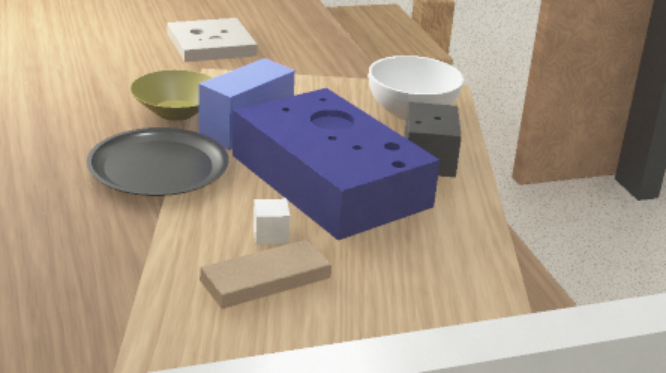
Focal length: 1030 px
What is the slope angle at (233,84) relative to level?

0°

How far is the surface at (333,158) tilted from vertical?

90°

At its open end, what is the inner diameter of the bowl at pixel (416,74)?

4.2 inches

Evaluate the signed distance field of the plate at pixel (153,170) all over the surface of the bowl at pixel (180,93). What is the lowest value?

0.8 inches

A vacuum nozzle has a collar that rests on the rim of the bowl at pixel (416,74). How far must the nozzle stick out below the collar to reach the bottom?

1.8 inches

